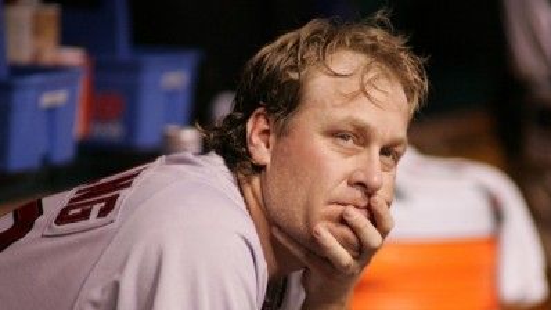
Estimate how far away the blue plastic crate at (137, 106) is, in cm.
769.9
